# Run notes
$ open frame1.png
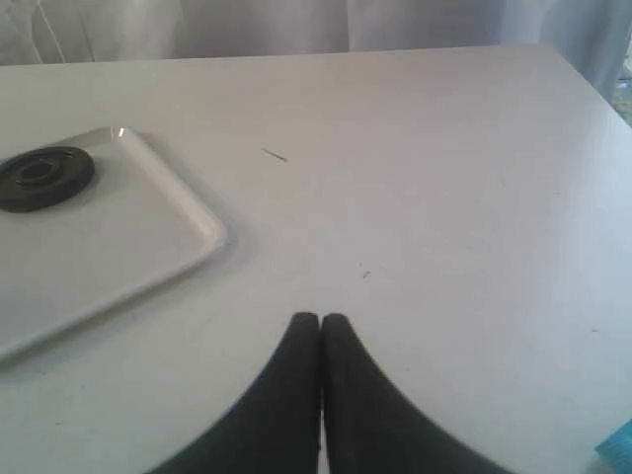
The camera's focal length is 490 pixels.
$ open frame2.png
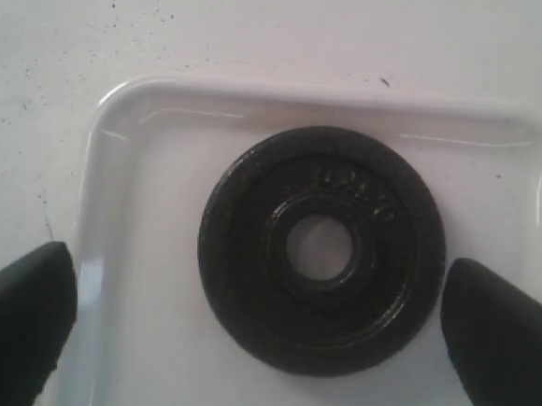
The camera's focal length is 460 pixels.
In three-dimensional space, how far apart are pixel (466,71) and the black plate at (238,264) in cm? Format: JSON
{"value_cm": 11.3}
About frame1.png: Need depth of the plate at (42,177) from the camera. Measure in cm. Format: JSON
{"value_cm": 44.6}
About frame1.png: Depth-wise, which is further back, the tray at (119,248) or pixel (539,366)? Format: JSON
{"value": "tray at (119,248)"}
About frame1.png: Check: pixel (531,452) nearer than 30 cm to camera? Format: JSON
{"value": true}
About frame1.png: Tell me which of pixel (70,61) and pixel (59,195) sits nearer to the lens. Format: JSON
{"value": "pixel (59,195)"}
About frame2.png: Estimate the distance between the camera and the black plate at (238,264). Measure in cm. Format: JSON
{"value_cm": 16.4}
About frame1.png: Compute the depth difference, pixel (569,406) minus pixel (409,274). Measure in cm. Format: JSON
{"value_cm": -8.3}
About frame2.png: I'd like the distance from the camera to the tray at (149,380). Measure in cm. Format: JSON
{"value_cm": 17.4}
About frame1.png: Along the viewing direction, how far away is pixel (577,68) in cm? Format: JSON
{"value_cm": 68.7}
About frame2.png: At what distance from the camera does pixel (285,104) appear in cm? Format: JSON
{"value_cm": 17.8}
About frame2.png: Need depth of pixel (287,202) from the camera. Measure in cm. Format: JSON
{"value_cm": 16.4}
